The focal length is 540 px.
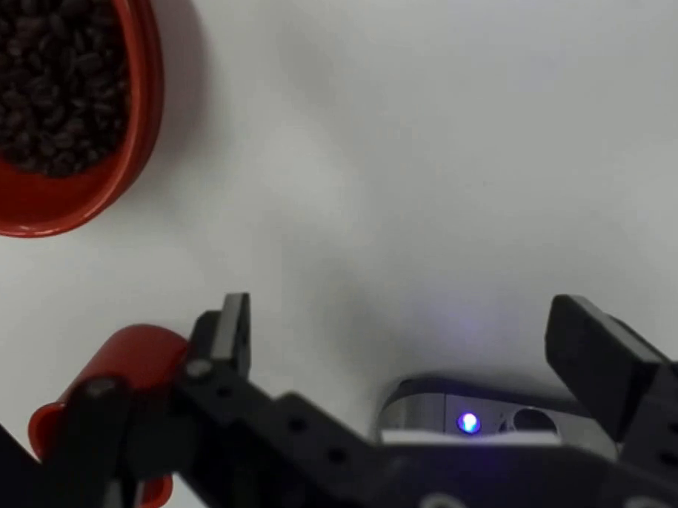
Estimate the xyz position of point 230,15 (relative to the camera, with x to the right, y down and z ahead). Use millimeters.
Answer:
(-50, -109, 245)

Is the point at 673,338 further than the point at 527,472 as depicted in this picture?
Yes

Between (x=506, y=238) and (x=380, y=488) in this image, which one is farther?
(x=506, y=238)

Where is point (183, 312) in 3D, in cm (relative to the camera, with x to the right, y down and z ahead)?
(-10.1, 3.8, 34.5)

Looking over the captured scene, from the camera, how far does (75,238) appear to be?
1.089 ft

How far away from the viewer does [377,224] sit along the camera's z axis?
0.932 feet

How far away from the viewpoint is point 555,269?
27.7 centimetres

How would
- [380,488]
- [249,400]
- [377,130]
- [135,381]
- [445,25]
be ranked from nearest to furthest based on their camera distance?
[380,488], [249,400], [445,25], [377,130], [135,381]

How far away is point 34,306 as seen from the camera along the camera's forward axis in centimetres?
37.3

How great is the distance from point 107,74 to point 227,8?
63mm

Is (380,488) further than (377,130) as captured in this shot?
No

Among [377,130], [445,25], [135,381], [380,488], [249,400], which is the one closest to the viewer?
[380,488]

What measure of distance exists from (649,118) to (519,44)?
61 millimetres

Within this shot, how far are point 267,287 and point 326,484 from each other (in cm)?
24.4

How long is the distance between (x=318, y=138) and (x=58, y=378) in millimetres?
297

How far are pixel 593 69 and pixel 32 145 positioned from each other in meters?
0.263

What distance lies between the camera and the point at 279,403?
9.8 cm

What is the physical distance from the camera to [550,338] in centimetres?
16.7

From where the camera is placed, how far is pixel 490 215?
26.9 centimetres

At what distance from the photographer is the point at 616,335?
13.8cm

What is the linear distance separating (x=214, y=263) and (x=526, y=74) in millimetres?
192

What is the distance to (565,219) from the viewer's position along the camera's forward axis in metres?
0.263

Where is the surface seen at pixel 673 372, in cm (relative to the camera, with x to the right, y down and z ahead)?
(7.1, 2.5, 12.2)
